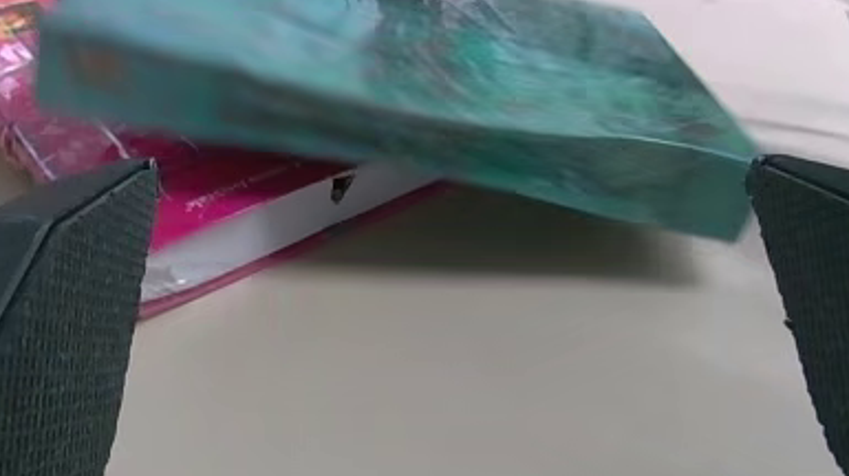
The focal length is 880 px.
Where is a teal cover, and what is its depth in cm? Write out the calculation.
Position in the image: (215, 34)
Edges: (60, 2), (748, 139)
Size in pixels = sqrt((748 - 60)**2 + (139 - 2)**2) = 702 px
Physical size ~ 23.8 cm
Distance = focal length * physical size / size in pixels = 880 * 23.8 / 702 = 29.8 cm
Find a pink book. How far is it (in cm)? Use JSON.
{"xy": [239, 210], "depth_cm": 28.6}
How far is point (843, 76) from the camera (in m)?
0.458
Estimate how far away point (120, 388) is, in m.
0.089
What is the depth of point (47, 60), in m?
0.280
